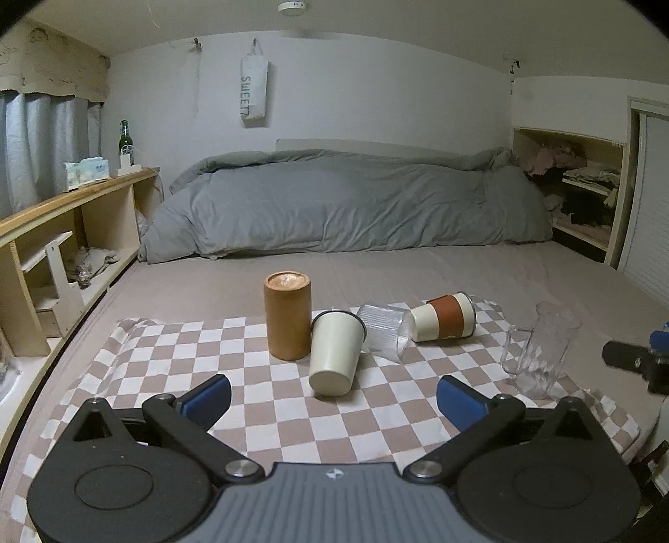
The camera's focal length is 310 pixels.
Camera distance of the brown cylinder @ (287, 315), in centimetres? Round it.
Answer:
roughly 43 cm
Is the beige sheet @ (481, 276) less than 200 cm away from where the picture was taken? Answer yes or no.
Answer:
yes
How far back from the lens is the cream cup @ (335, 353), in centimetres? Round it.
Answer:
roughly 40 cm
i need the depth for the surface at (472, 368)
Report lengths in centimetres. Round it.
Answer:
roughly 45 cm
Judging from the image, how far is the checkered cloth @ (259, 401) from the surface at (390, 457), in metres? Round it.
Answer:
roughly 0.18 m
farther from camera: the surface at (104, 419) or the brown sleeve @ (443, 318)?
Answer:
the brown sleeve @ (443, 318)
